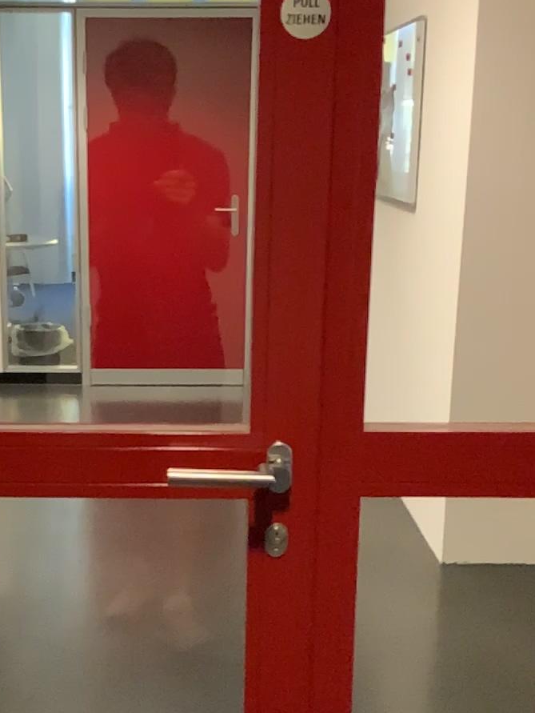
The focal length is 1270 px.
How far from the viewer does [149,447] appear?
1.68m

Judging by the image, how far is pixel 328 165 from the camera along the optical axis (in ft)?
5.31

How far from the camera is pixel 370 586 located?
4.20 m

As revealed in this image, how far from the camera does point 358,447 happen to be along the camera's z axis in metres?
1.69

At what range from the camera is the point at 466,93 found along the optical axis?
4276 mm

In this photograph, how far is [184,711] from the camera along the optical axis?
333 centimetres

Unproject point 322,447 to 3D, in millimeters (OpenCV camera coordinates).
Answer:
(73, 121, 1684)

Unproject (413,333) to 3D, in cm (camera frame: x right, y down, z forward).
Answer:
(49, -7, 438)

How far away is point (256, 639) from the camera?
1.74 meters

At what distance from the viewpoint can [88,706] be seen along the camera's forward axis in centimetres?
333

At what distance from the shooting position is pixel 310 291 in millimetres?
1641
